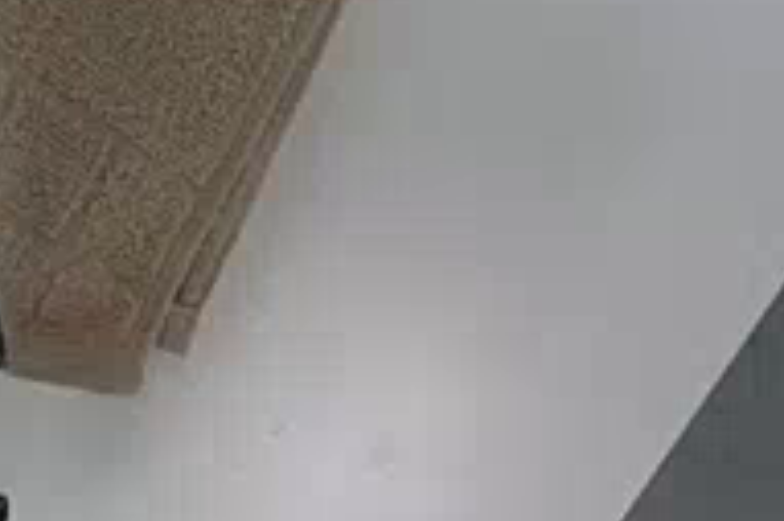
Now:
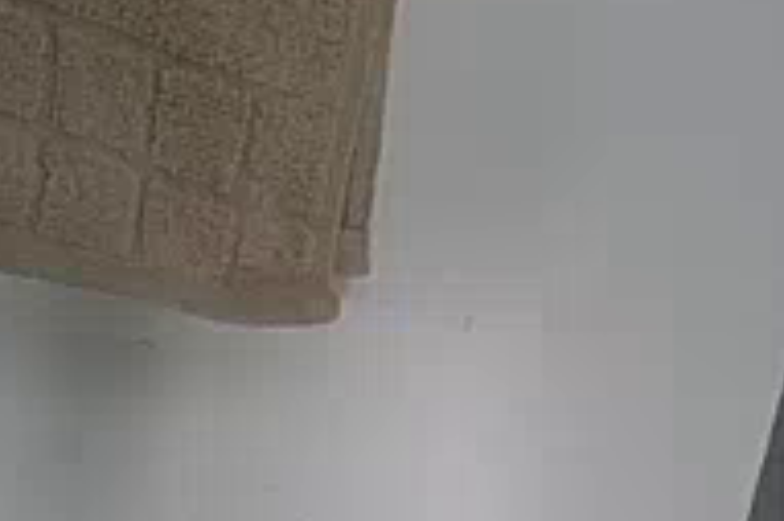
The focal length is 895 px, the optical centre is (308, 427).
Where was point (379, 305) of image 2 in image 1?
[189, 388]
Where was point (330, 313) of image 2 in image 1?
[138, 387]
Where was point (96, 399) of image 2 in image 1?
out of view
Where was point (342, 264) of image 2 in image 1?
[165, 339]
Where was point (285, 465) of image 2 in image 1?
[40, 512]
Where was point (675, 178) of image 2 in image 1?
[542, 354]
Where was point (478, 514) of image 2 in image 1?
out of view
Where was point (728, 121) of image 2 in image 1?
[615, 316]
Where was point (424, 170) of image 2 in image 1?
[280, 271]
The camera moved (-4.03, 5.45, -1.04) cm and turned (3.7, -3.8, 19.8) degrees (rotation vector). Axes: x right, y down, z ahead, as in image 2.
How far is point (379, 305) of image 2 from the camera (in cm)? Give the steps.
Match in image 1: (189, 388)
Lens distortion: small
With the camera's turn undone = (189, 388) rotated by (-3.7, 3.8, -19.8) degrees = (252, 477)
Parallax in y = 477 - 305 = 172 px
Pixels from centre = 477 - 427 = 50 px
Depth = (focal length · move down - pixels from centre · move ahead) / parallax = (895 · 5.45 - 50 · (-1.04)) / 172 = (4877.75 - (-52)) / 172 = 4929.75 / 172 = 28.7 cm
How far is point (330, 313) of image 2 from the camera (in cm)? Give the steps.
Match in image 1: (138, 387)
Lens distortion: small
With the camera's turn undone = (138, 387) rotated by (-3.7, 3.8, -19.8) degrees = (204, 493)
Parallax in y = 493 - 313 = 180 px
Pixels from centre = 493 - 427 = 66 px
Depth = (focal length · move down - pixels from centre · move ahead) / parallax = (895 · 5.45 - 66 · (-1.04)) / 180 = (4877.75 - (-68.64)) / 180 = 4946.39 / 180 = 27.5 cm
